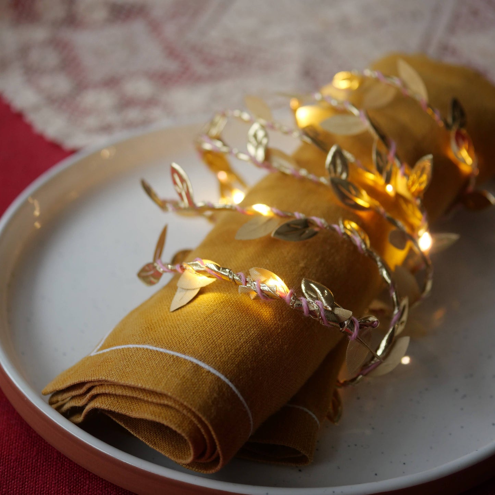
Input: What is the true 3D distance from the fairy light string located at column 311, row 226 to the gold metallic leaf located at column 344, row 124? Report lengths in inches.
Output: About 2.3 inches
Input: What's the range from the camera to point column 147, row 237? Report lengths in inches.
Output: About 17.1 inches
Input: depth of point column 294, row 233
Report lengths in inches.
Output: About 13.8 inches
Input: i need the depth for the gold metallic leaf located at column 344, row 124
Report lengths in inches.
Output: About 15.4 inches
